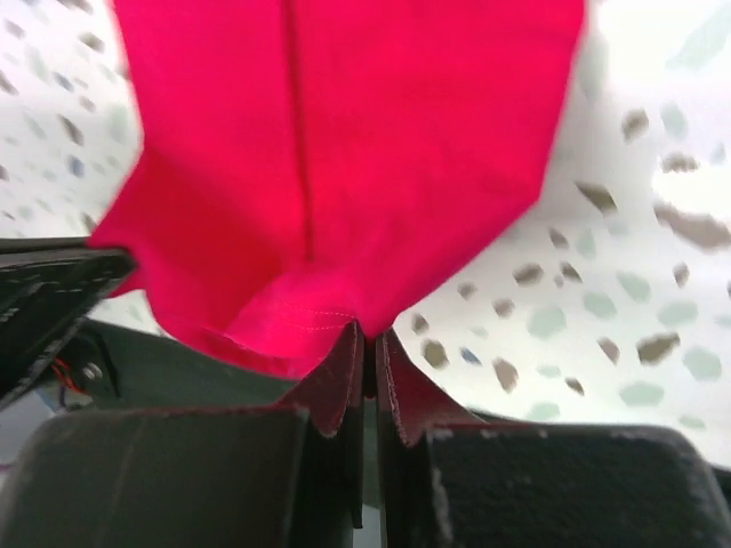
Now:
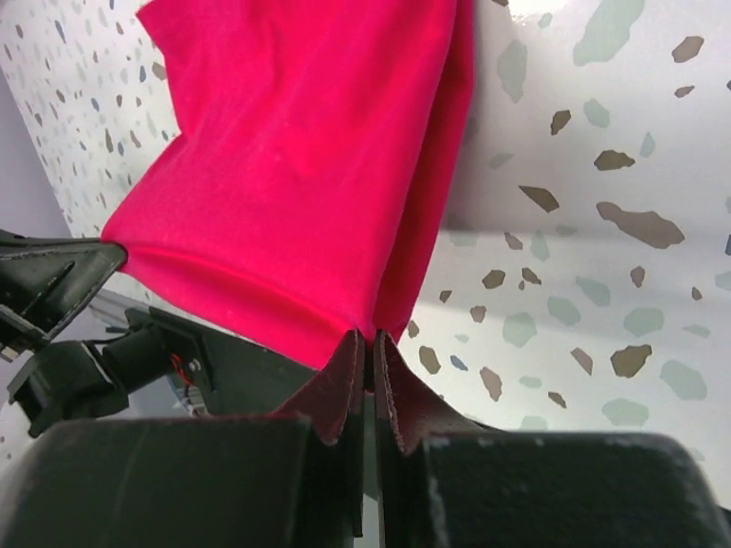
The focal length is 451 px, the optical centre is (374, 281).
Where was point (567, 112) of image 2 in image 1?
[641, 111]
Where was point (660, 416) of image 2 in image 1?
[675, 395]
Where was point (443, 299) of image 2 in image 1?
[463, 293]
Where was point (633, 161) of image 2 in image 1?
[700, 165]
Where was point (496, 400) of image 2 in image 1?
[507, 389]
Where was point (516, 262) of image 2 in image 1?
[557, 258]
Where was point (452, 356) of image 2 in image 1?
[463, 349]
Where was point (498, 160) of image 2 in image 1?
[556, 154]
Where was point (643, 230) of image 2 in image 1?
[695, 231]
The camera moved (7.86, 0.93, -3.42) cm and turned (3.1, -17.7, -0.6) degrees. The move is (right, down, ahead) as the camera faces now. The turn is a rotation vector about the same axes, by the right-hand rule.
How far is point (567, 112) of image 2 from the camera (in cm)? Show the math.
Same point in image 1: (641, 111)
Lens distortion: small
Corrected for the turn = (641, 111) rotated by (-3.1, 17.7, 0.6) degrees = (873, 98)
Disparity in x = 873 - 567 = 306 px
Pixels from centre = 873 - 374 = 499 px
Depth = (focal length · move right - pixels from centre · move ahead) / disparity = (451 · 7.86 - 499 · (-3.42)) / 306 = (3544.86 - (-1706.58)) / 306 = 5251.44 / 306 = 17.2 cm
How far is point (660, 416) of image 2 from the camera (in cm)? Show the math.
Same point in image 1: (675, 395)
Lens distortion: small
Corrected for the turn = (675, 395) rotated by (-3.1, 17.7, 0.6) degrees = (947, 470)
Disparity in x = 947 - 660 = 287 px
Pixels from centre = 947 - 374 = 573 px
Depth = (focal length · move right - pixels from centre · move ahead) / disparity = (451 · 7.86 - 573 · (-3.42)) / 287 = (3544.86 - (-1959.66)) / 287 = 5504.52 / 287 = 19.2 cm
